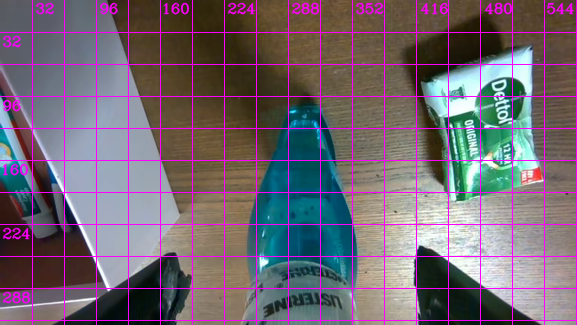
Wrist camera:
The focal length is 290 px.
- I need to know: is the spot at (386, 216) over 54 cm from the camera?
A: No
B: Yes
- A
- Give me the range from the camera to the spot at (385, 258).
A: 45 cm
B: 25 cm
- B
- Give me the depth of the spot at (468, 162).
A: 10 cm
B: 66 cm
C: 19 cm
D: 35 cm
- C
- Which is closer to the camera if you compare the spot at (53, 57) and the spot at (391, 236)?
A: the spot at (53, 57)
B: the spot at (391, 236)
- A
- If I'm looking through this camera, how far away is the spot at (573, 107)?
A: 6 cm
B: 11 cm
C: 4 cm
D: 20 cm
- D
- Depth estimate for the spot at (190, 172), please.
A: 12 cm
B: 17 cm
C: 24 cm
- C
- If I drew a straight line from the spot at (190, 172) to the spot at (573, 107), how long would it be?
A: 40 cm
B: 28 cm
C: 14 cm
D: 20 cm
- B
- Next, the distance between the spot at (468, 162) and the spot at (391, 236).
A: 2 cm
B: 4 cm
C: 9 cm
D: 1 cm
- C
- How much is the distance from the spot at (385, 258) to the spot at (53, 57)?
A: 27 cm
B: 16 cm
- A
